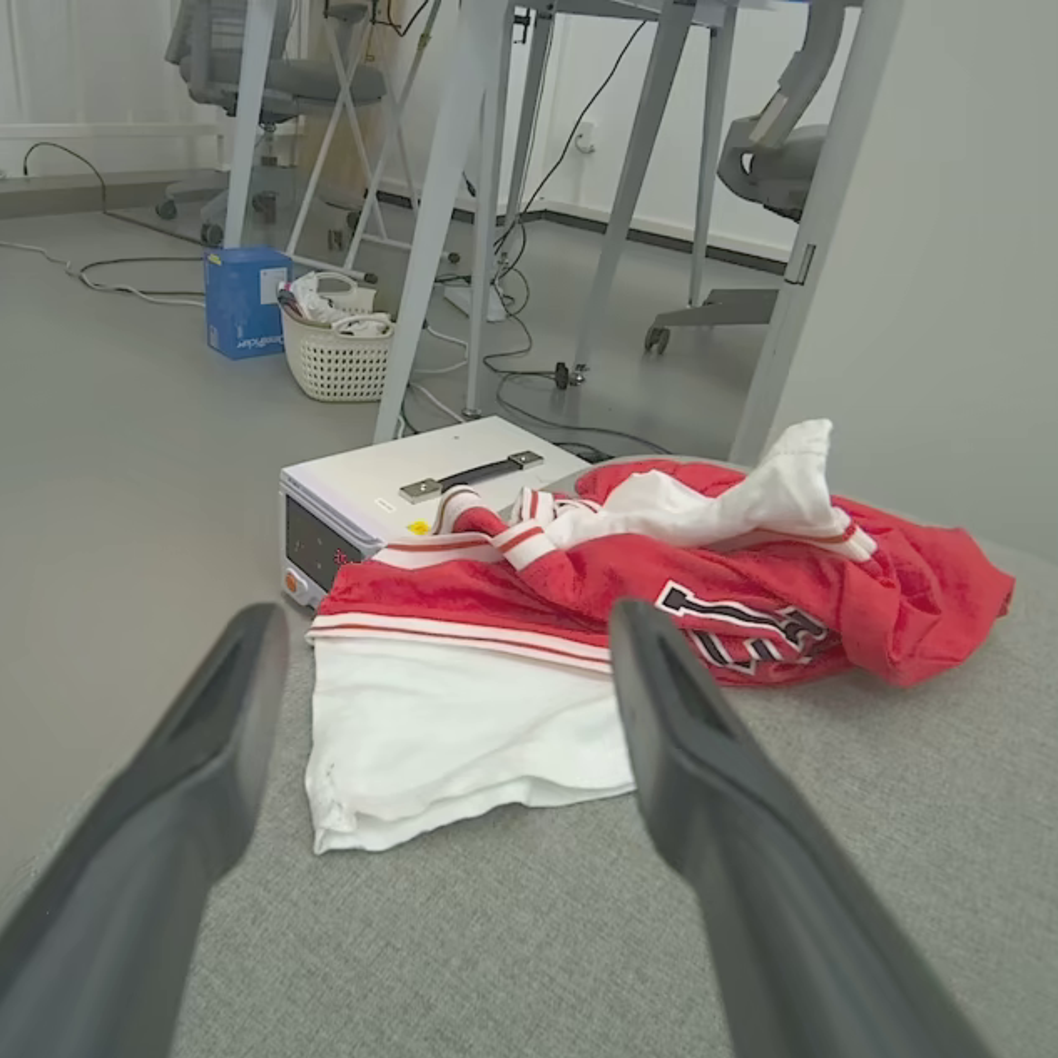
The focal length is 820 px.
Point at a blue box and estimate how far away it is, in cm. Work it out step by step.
Pixel: (248, 269)
Edge pixels: (248, 246), (248, 356)
Size in the image = 356 - 246 = 110 px
True size ≈ 20.5 cm
Depth = focal length · true size / size in the image = 820 · 20.5 / 110 = 152.8 cm
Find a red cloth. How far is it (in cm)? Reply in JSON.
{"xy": [789, 612], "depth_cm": 30.2}
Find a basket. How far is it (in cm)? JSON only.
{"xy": [336, 361], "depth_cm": 143.0}
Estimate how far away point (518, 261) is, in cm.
246.7
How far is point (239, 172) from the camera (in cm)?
158.8
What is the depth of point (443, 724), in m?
0.30
